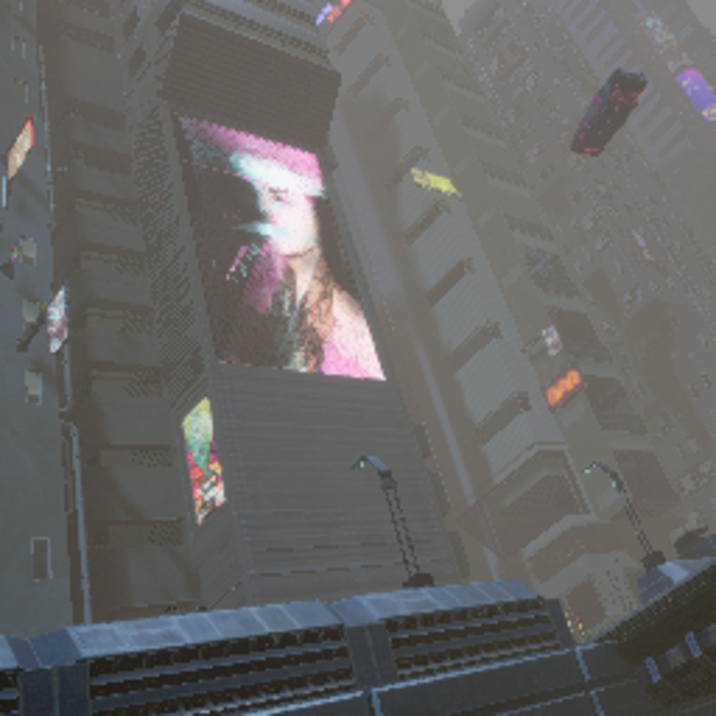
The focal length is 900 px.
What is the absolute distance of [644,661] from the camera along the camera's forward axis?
72.8 feet

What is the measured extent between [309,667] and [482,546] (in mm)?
45446

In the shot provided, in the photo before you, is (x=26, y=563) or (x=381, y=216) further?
(x=381, y=216)

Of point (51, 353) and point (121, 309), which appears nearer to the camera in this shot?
point (51, 353)

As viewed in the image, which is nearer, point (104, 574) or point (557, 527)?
point (104, 574)

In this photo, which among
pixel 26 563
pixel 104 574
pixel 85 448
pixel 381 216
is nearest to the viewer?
pixel 26 563

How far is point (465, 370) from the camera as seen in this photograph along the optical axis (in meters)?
65.7

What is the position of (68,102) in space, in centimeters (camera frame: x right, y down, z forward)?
(-1349, -1262, 4516)

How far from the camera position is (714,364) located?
233 feet

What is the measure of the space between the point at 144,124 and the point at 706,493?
51.6m

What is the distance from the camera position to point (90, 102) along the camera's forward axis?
45533mm

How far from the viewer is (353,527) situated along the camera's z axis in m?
35.7

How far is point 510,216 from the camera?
228ft

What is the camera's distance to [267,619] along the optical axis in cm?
1913

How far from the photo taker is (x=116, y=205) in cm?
4335

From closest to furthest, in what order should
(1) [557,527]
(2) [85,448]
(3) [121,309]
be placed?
1. (2) [85,448]
2. (3) [121,309]
3. (1) [557,527]

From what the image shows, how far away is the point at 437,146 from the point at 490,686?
60.8m

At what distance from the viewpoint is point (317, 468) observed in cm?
3631

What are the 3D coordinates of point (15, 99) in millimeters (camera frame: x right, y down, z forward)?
(-14323, -11472, 40911)

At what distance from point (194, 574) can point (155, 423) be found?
6.03 metres

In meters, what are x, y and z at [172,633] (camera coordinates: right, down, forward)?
(-3.01, 4.64, 17.94)

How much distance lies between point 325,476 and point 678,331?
47.9 meters

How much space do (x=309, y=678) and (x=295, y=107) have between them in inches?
1368
